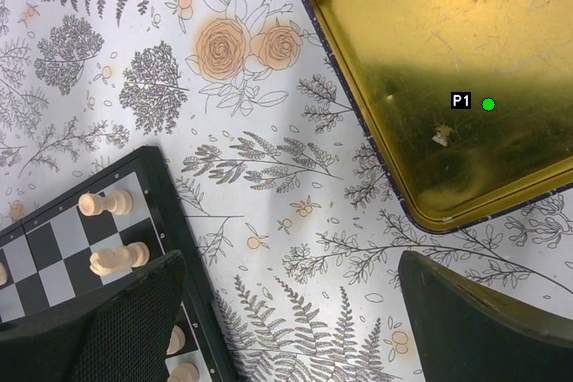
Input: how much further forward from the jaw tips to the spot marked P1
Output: I'd say 80 mm.
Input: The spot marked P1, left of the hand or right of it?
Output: I'm going with right.
